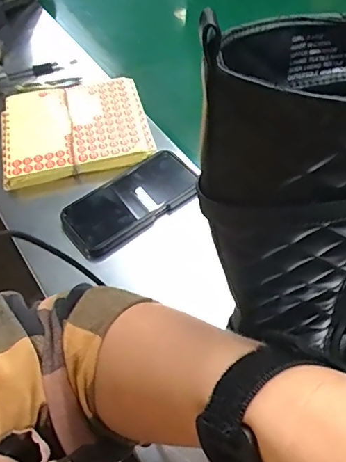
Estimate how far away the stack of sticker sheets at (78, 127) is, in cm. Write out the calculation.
Edges: (1, 145), (146, 115)
Actual span ≈ 20.6 cm
Apparent span = √((146 − 1)² + (145 − 115)²) = 148 px
Focal length ≈ 470 px
Distance = focal length × actual span ÷ apparent span = 470 × 20.6 ÷ 148 = 65.4 cm
